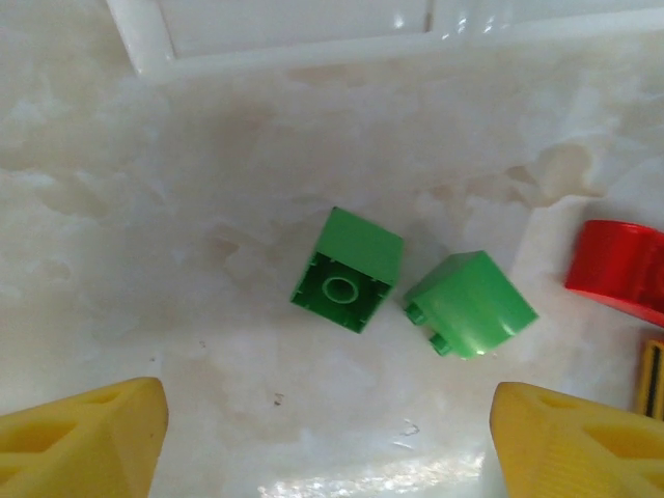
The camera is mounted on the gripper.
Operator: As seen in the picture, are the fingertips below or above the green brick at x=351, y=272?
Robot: below
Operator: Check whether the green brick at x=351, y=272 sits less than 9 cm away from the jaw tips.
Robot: yes
